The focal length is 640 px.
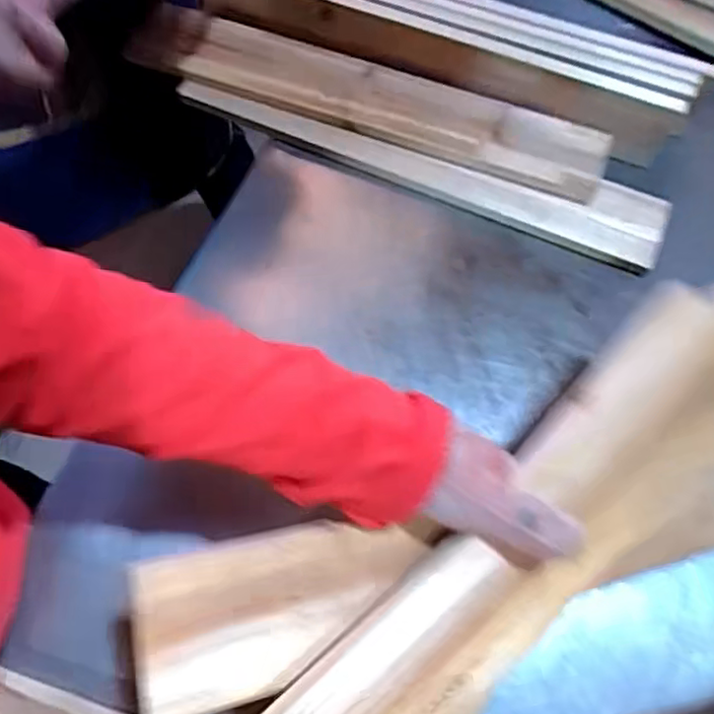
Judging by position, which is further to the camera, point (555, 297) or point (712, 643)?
point (555, 297)

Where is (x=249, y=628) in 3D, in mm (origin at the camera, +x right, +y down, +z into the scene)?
(-56, 142, 337)

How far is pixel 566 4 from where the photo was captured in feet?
2.393

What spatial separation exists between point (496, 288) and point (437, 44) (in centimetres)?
25.3

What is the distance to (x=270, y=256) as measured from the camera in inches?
24.12

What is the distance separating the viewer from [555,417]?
1.349ft

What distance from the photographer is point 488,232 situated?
0.606 metres

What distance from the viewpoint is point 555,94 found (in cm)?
61.1

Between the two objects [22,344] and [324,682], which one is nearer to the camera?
[22,344]

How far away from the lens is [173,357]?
1.027 ft

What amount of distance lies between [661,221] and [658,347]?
0.234 m

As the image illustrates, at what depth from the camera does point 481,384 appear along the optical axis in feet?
1.839

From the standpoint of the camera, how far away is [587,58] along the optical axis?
0.600 m

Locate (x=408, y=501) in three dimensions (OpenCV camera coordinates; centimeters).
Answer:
(2.7, 7.4, 33.0)

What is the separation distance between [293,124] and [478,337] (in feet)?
0.925

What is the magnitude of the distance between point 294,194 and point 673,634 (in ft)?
1.621

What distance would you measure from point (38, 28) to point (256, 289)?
0.266 meters

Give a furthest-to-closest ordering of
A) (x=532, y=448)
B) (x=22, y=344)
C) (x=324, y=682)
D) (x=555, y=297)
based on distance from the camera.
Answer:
(x=555, y=297) → (x=532, y=448) → (x=324, y=682) → (x=22, y=344)

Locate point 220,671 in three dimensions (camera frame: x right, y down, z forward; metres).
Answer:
(-0.070, 0.160, 0.331)

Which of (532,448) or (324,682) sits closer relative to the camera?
(324,682)

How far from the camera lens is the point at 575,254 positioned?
597 millimetres

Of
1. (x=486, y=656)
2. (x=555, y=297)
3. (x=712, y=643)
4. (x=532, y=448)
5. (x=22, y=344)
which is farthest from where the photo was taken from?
(x=555, y=297)

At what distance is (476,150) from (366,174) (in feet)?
0.361
